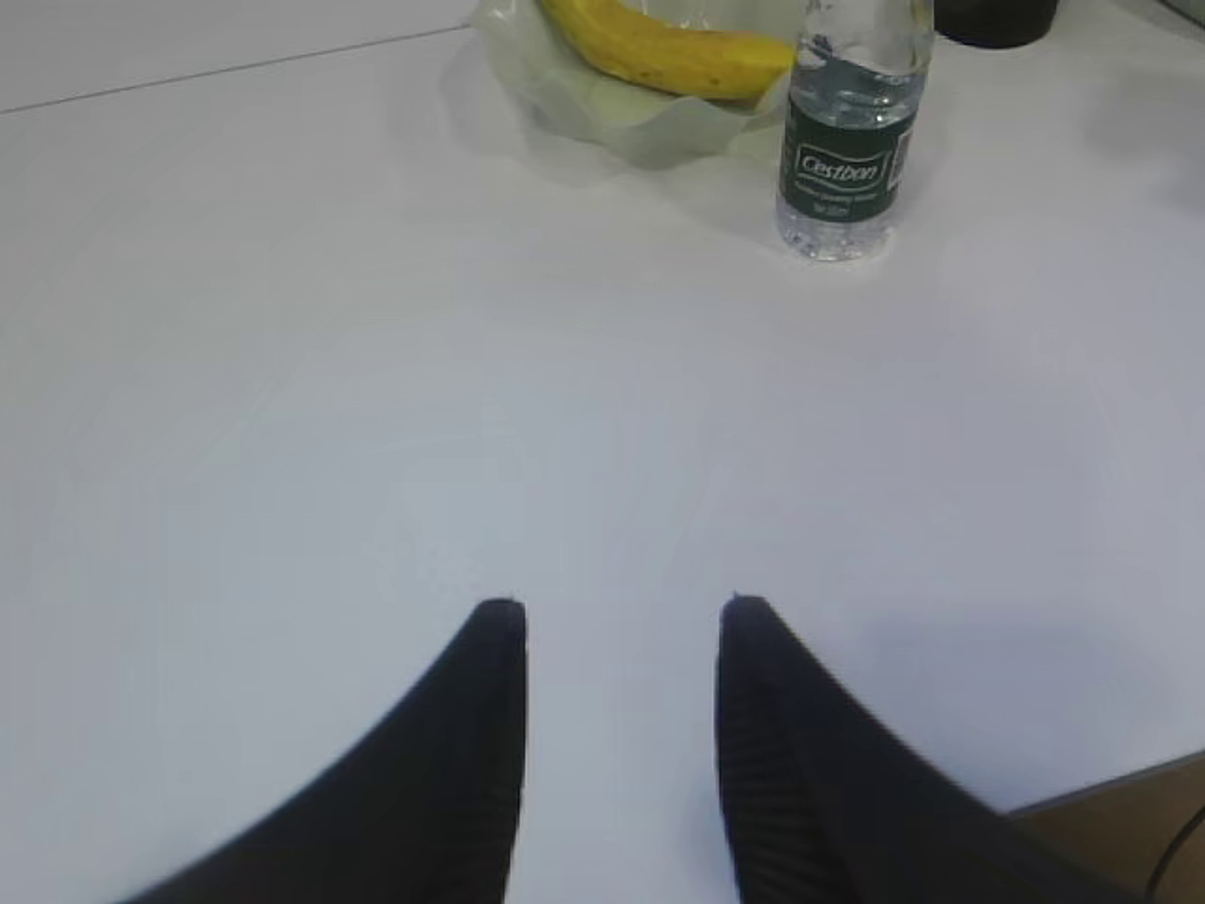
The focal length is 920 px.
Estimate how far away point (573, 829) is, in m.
0.316
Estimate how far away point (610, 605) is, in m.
0.367
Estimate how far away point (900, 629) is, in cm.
35.3
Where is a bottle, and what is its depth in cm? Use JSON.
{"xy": [859, 74], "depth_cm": 40.3}
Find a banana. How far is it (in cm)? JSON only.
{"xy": [622, 42], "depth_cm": 57.6}
